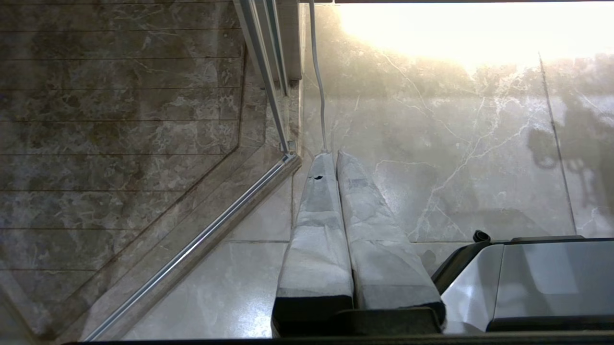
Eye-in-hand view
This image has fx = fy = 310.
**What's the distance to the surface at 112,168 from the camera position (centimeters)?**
62.1 centimetres

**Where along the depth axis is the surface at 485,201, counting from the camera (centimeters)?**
61.2 centimetres

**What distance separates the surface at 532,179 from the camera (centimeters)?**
62.0 centimetres

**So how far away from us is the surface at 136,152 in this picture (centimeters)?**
63.0 centimetres

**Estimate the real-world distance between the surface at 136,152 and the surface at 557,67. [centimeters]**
93.8 centimetres

